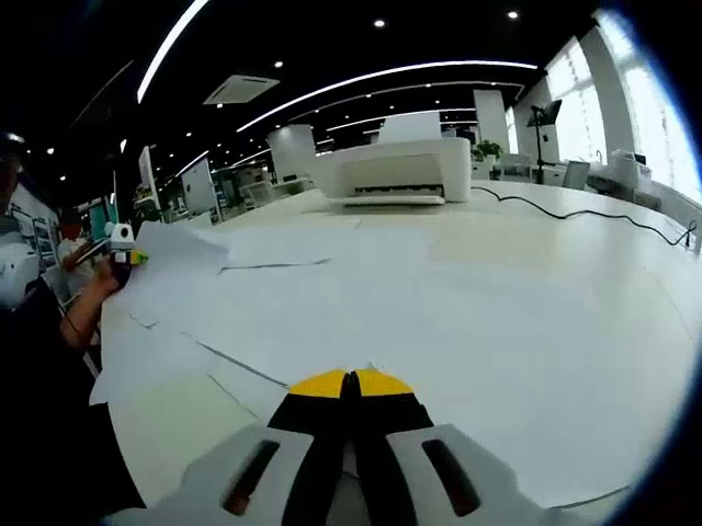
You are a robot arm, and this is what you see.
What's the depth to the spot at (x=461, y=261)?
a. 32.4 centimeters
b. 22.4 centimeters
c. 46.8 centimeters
b.
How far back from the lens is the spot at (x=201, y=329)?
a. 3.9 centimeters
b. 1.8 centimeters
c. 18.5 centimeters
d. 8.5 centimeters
c.
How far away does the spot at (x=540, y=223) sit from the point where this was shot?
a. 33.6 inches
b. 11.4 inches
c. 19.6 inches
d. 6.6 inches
b.
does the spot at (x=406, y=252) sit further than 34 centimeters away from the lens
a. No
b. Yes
a.
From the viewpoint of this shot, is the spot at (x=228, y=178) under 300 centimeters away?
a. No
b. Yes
a.
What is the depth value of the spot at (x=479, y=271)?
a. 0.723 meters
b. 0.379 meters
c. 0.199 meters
c.
